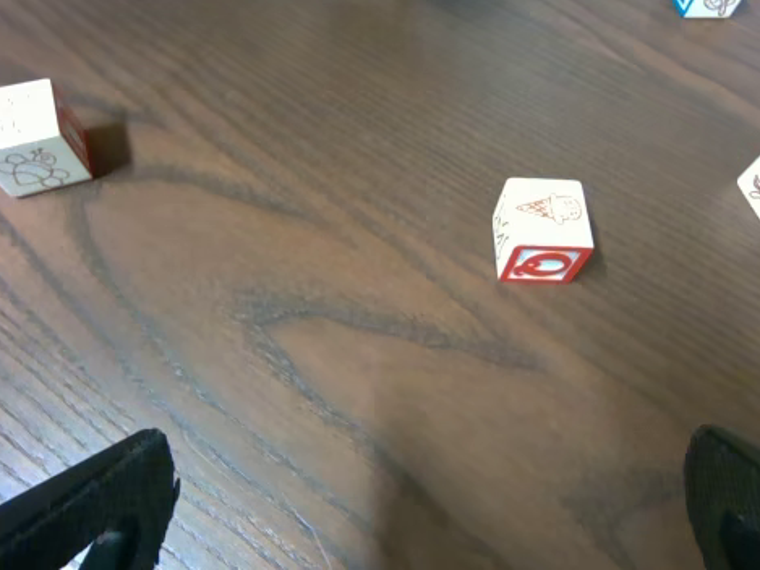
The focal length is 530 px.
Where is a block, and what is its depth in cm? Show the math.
Pixel: (25, 133)
Opposite edges: (14, 84), (34, 191)
Span in pixels = √((34 - 14)² + (191 - 84)²) = 109 px
Physical span ≈ 4.1 cm
Distance from the camera = focal length × physical span / span in pixels = 530 × 4.1 / 109 = 19.9 cm
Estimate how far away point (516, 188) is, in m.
0.199
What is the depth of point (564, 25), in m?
0.292
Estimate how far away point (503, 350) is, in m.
0.198
